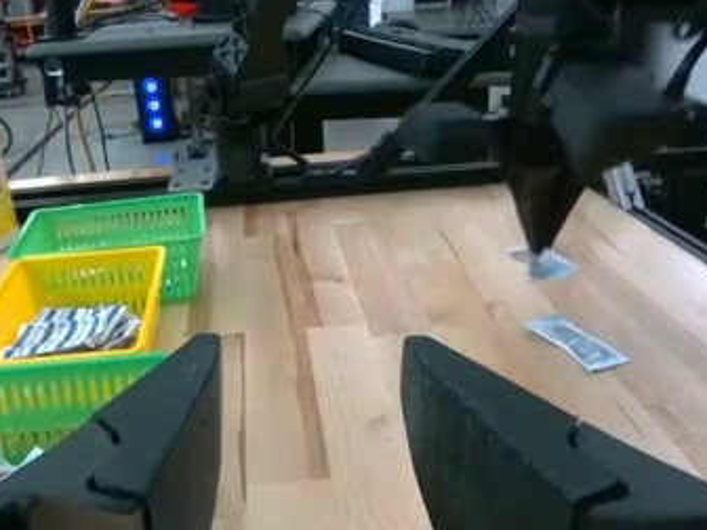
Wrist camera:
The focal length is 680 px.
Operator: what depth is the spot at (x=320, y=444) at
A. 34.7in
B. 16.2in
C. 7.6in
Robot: B
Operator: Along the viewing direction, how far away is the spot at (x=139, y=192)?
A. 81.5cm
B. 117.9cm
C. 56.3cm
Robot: A
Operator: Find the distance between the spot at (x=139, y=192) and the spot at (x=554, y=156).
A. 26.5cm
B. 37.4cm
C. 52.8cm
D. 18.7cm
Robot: C
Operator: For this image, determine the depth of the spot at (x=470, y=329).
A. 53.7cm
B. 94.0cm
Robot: A
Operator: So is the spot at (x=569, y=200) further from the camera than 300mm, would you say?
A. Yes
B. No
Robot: A
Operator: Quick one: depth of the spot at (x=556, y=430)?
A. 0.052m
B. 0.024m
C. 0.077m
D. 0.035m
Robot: C
